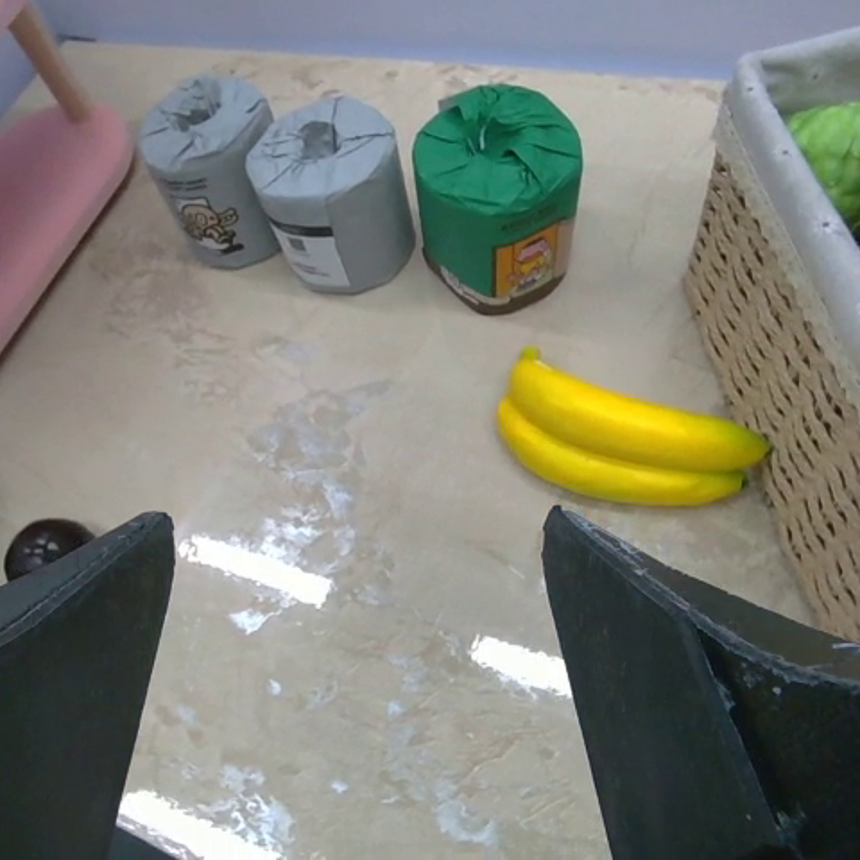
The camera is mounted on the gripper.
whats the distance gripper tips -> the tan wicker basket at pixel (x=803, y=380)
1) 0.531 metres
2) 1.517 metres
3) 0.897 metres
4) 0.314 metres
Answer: 4
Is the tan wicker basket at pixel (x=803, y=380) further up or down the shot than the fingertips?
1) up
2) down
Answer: 1
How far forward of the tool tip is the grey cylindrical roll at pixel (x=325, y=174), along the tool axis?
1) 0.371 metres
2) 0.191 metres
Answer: 1
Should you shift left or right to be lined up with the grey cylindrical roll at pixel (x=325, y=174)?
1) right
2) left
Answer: 2
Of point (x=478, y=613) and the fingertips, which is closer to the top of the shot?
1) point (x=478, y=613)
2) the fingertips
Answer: 2
